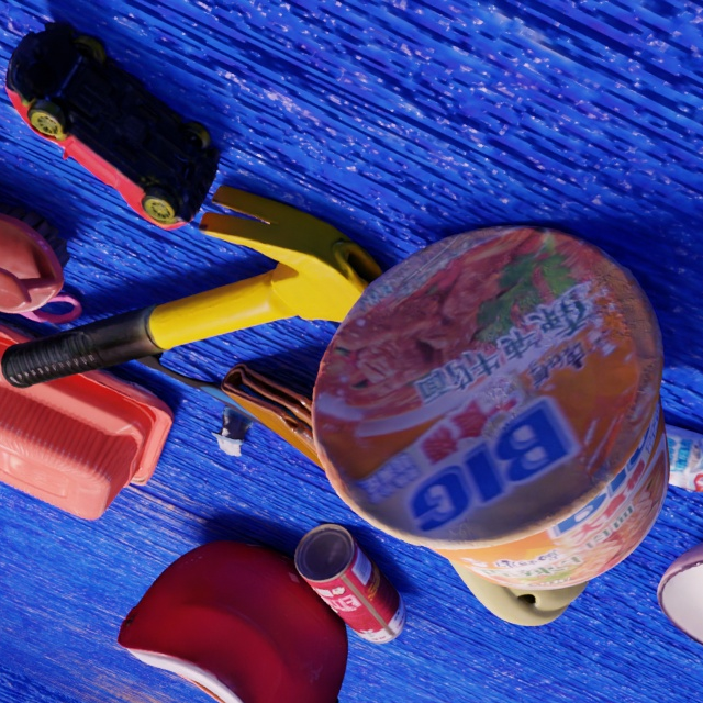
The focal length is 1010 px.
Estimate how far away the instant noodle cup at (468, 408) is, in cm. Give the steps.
Edge pixels: (498, 227), (500, 587)
Real size: about 16.5 cm
Apparent size = sqrt((500 - 498)^2 + (587 - 227)^2) = 360 px
Depth = focal length * real size / apparent size = 1010 * 16.5 / 360 = 46.3 cm
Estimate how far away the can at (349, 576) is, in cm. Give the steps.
Edge pixels: (307, 533), (397, 636)
Real size: about 11.7 cm
Apparent size = sqrt((397 - 307)^2 + (636 - 533)^2) = 137 px
Depth = focal length * real size / apparent size = 1010 * 11.7 / 137 = 86.3 cm
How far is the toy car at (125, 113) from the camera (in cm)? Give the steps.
Edge pixels: (16, 47), (205, 198)
Real size: about 10.9 cm
Apparent size = sqrt((205 - 16)^2 + (198 - 47)^2) = 242 px
Depth = focal length * real size / apparent size = 1010 * 10.9 / 242 = 45.5 cm
